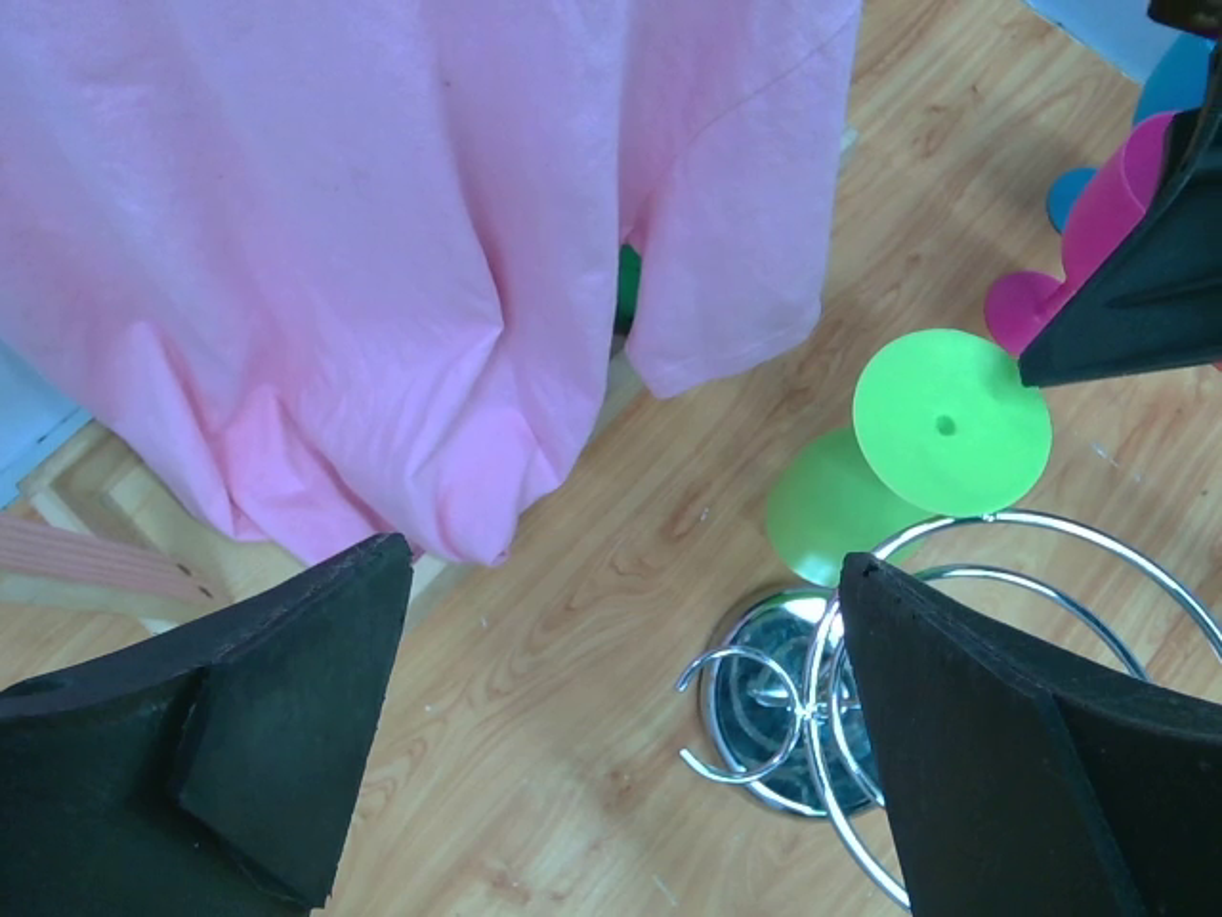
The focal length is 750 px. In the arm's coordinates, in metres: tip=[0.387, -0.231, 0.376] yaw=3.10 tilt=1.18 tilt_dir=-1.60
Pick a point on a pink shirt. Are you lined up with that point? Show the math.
Pink shirt: pixel (312, 237)
Spot straight below the gripper: (631, 657)
Error right in the image ≈ -0.151 m
Error up in the image ≈ 0.174 m
Image right, in the arm's axes = (cos(yaw), sin(yaw)) = (cos(3.10), sin(3.10)) = (-0.999, 0.042)
Image up, in the arm's axes = (-sin(yaw), cos(yaw)) = (-0.042, -0.999)
Move = error right × image right + error up × image up = -0.151 × (-0.999, 0.042) + 0.174 × (-0.042, -0.999) = (0.144, -0.180) m
New position = tip + move = (0.387, -0.231) + (0.144, -0.180) = (0.531, -0.411) m
Length of the move = √(0.144² + (-0.180)²) = 0.231 m
Lined up (within 0.02 m)? 0.231 ≥ 0.02, so no
